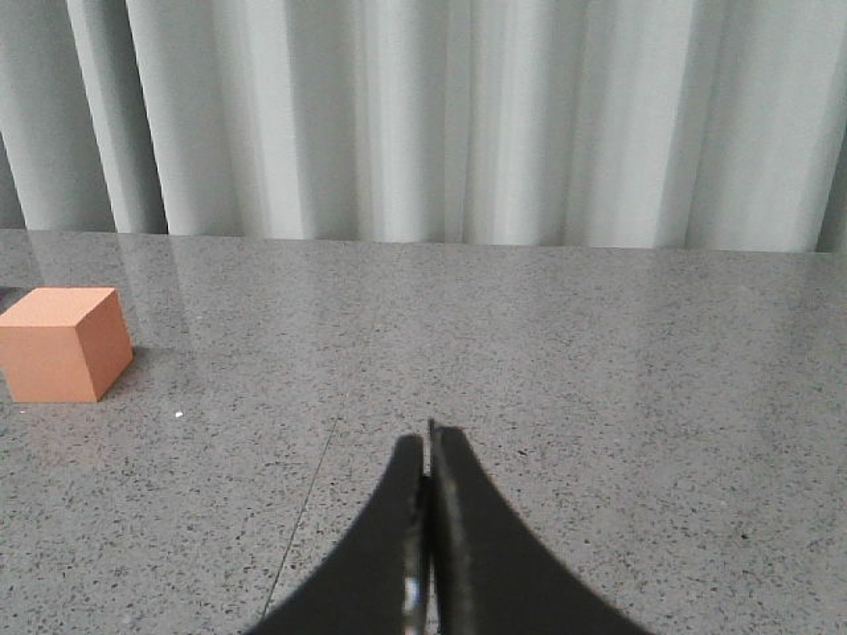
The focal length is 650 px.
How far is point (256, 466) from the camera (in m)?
0.396
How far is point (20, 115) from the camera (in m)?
0.727
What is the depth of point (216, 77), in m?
0.710
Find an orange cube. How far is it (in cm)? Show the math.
Pixel: (61, 343)
Edges: (66, 287), (66, 401)
Size in pixels = 401 - 287 = 114 px
Physical size ≈ 8.2 cm
Distance = focal length * physical size / size in pixels = 650 * 8.2 / 114 = 46.8 cm
